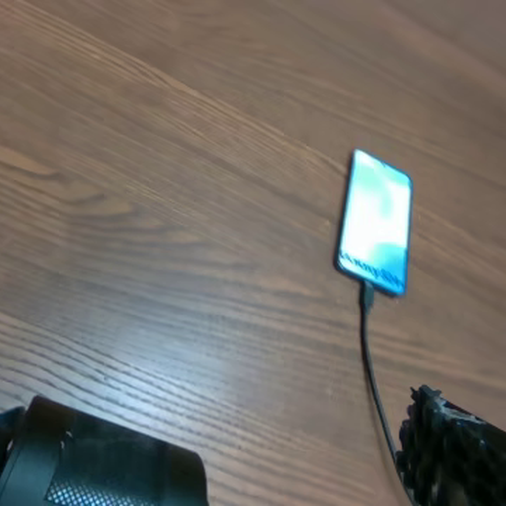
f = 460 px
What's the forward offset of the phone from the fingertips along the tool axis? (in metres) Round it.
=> 0.33
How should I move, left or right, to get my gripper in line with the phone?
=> right
